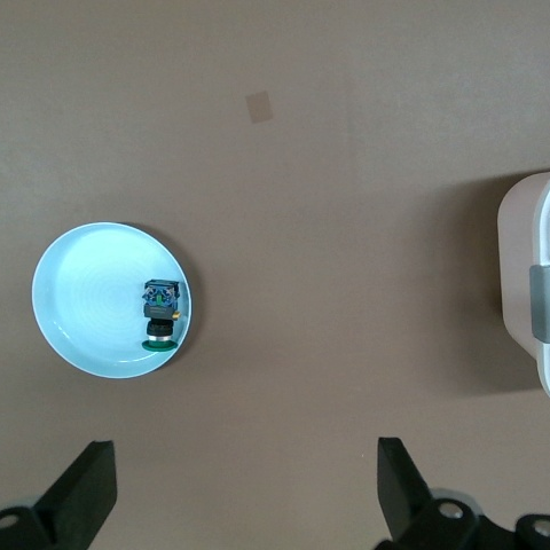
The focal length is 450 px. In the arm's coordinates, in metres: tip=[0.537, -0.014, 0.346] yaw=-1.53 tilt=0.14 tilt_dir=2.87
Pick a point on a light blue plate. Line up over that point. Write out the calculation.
Light blue plate: at (79, 315)
Where the gripper would land: (281, 266)
Error right in the image ≈ -0.243 m
Error up in the image ≈ -0.056 m
Image right, in the arm's axes = (cos(yaw), sin(yaw)) = (cos(-1.53), sin(-1.53)) = (0.041, -0.999)
Image up, in the arm's axes = (-sin(yaw), cos(yaw)) = (0.999, 0.041)
Move = error right · image right + error up · image up = -0.243 · (0.041, -0.999) + (-0.056) · (0.999, 0.041) = (-0.066, 0.240) m
Target = tip + move = (0.537, -0.014) + (-0.066, 0.240) = (0.471, 0.226) m
Distance to move = √((-0.066)² + 0.240²) = 0.249 m
Already lined up (within 0.02 m)? 0.249 ≥ 0.02, so no
